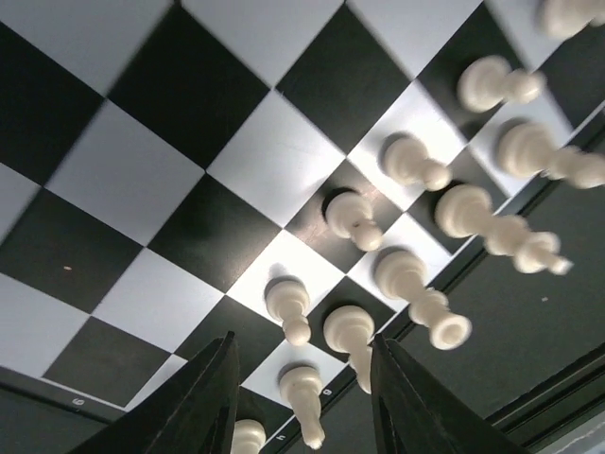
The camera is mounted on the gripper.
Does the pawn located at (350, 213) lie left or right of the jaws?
right
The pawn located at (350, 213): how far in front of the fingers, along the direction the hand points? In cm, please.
approximately 3.8 cm
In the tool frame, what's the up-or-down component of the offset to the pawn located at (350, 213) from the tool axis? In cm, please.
up: 2.4 cm
